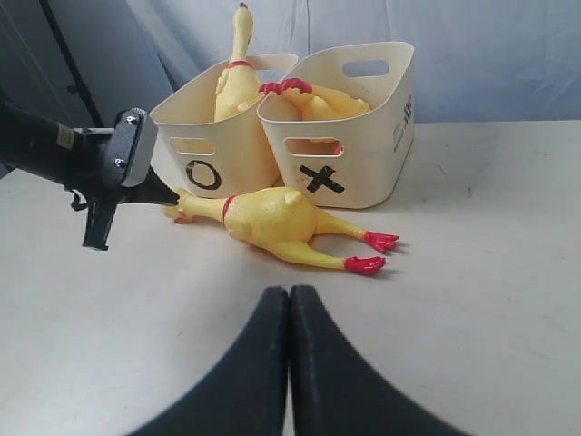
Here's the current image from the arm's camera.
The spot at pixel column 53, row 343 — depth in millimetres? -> around 542 mm
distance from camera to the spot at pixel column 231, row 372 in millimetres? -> around 76 mm
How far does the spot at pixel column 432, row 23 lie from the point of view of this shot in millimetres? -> around 777 mm
